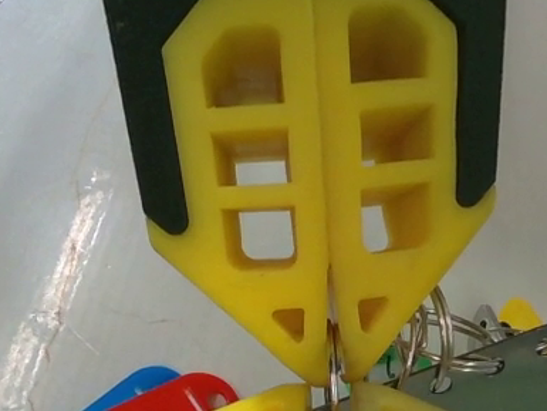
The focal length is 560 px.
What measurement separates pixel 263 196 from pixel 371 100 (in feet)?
0.066

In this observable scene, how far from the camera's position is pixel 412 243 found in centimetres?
8.4

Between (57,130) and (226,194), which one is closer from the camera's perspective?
(226,194)

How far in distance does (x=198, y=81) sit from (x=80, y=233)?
0.122m

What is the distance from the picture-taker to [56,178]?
0.190m

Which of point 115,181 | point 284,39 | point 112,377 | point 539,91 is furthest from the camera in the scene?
point 539,91

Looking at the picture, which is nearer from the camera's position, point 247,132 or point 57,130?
point 247,132

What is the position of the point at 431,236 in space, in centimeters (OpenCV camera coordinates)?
(2.4, 0.5, 8.2)

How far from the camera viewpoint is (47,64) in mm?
210

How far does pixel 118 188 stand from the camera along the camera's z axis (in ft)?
0.623

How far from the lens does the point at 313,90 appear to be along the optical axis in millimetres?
75

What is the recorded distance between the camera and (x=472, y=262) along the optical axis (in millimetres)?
184

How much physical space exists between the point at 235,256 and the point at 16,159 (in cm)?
13.7

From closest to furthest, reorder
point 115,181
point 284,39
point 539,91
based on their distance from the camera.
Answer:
point 284,39, point 115,181, point 539,91

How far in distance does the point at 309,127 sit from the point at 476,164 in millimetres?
25

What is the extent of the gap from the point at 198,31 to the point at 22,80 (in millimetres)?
158

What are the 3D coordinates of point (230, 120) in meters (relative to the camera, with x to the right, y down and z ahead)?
(-0.006, -0.011, 0.076)

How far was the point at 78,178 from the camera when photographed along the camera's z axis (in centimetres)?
19.1

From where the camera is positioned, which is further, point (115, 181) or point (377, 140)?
point (115, 181)

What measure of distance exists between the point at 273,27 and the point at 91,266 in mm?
126

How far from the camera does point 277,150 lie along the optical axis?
8.3cm

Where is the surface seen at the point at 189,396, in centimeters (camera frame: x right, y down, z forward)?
(-2.2, 5.0, 14.8)

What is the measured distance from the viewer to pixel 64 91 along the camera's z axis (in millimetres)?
206
